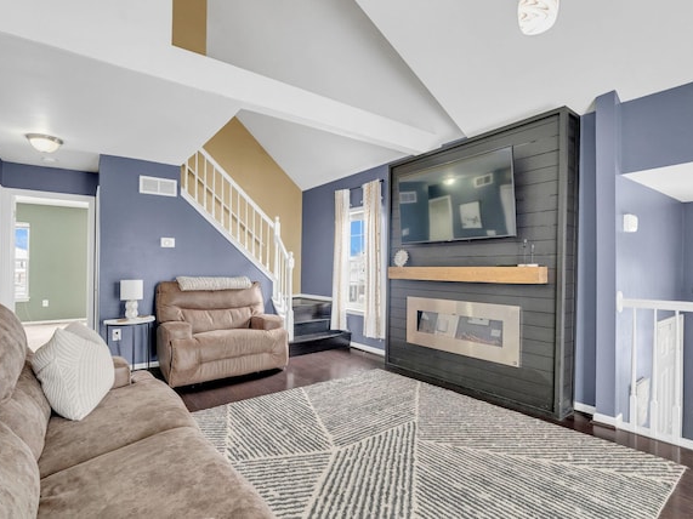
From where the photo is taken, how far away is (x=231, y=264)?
15.8 ft

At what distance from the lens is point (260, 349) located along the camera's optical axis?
389 centimetres

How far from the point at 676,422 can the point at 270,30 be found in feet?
16.9

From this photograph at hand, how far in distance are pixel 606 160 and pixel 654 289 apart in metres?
1.45

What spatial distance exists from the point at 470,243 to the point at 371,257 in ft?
5.03

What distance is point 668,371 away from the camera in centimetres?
389

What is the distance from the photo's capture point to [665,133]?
282 cm

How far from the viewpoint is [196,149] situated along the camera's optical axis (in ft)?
12.9

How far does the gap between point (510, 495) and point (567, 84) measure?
2.92 metres

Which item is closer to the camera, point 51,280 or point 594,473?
point 594,473

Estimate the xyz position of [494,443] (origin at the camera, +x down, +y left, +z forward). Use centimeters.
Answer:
(121, -97, 252)

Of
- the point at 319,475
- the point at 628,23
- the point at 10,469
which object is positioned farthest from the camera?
the point at 628,23

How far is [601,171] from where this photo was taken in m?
2.99

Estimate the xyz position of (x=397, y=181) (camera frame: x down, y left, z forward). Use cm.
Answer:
(-93, -60, 448)

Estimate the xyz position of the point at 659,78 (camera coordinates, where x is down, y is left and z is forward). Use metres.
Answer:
(-1.28, -2.20, 2.74)

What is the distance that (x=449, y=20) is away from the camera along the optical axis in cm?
291

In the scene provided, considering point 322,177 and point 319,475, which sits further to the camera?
point 322,177

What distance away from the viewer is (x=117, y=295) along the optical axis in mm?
4045

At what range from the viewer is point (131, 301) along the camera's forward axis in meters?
3.93

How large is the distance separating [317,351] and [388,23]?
376 centimetres

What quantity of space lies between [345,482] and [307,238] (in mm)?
4792

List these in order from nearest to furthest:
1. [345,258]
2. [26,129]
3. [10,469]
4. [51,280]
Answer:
[10,469], [26,129], [345,258], [51,280]

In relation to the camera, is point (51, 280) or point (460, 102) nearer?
point (460, 102)
